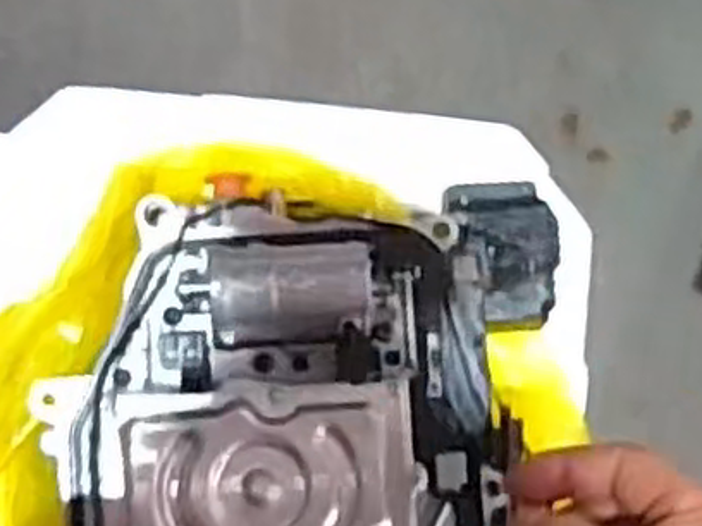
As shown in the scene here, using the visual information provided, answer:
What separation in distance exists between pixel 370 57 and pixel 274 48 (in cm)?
6.5

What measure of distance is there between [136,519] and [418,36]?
414mm

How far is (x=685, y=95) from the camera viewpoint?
0.792 meters

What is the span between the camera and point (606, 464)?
1.383ft

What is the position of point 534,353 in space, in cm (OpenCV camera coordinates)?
(9.3, 4.6, 60.1)

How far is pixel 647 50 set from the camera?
79.0 centimetres

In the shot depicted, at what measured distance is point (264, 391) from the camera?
51.2cm

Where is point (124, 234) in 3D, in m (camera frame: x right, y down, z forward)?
(-0.107, -0.013, 0.551)

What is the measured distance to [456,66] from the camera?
30.98 inches

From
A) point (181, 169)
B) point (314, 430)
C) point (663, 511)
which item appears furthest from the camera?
point (181, 169)

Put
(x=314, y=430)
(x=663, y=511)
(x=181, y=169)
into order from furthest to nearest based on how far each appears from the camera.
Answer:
(x=181, y=169), (x=314, y=430), (x=663, y=511)

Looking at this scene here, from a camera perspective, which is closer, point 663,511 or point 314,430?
point 663,511

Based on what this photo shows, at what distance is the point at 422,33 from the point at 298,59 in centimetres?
8.4

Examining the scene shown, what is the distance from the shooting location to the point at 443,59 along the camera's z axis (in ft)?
2.581

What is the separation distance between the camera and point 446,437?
0.516 m

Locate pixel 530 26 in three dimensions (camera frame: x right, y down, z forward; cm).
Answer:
(11.9, -15.7, 78.6)

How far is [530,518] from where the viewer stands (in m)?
0.412

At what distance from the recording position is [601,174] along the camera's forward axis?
789mm

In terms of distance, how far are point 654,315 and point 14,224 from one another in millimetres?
423

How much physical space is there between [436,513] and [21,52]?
0.444m

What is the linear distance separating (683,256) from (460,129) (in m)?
0.243

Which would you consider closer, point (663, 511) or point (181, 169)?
point (663, 511)
